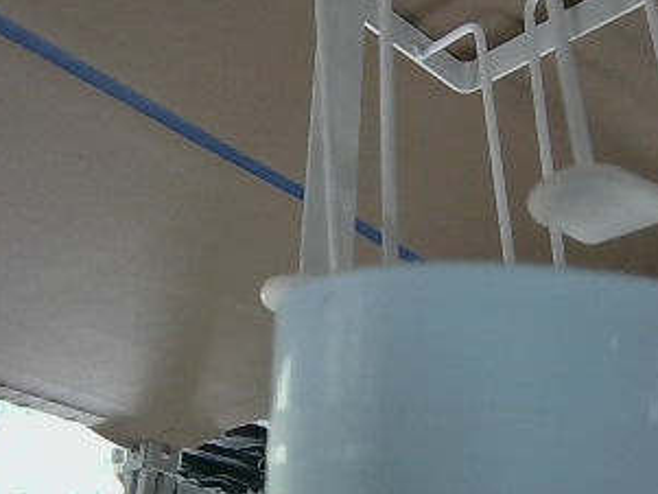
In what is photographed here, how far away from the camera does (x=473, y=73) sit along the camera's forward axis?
383 millimetres

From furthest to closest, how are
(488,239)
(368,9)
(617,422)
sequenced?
(488,239) → (368,9) → (617,422)

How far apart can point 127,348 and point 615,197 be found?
534 millimetres

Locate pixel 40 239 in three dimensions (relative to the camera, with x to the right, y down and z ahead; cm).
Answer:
(-15.0, -0.4, 53.9)

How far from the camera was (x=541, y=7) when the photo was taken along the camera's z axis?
0.357m

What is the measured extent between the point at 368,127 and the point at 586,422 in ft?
1.101

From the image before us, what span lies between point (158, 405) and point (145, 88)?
1.299 ft

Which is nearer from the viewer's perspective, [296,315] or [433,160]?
[296,315]

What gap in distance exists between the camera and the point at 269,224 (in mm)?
509

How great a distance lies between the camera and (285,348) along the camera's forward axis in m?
0.126

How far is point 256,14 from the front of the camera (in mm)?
373

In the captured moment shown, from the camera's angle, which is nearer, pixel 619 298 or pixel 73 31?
pixel 619 298

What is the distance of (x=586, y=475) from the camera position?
10.3cm

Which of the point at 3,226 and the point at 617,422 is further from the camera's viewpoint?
the point at 3,226

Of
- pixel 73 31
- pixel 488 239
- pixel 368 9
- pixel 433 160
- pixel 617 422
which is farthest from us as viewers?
pixel 488 239

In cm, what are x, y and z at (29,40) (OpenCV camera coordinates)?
(-11.4, -7.9, 39.6)

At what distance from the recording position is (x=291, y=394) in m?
0.122

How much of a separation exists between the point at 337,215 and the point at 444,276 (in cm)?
19.0

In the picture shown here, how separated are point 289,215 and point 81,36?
147 millimetres

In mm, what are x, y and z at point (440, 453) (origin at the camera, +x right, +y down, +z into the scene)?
(12, 22, 106)

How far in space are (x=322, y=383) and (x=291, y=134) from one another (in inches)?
12.99

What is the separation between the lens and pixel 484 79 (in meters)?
0.343

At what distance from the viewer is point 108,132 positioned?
1.468 feet
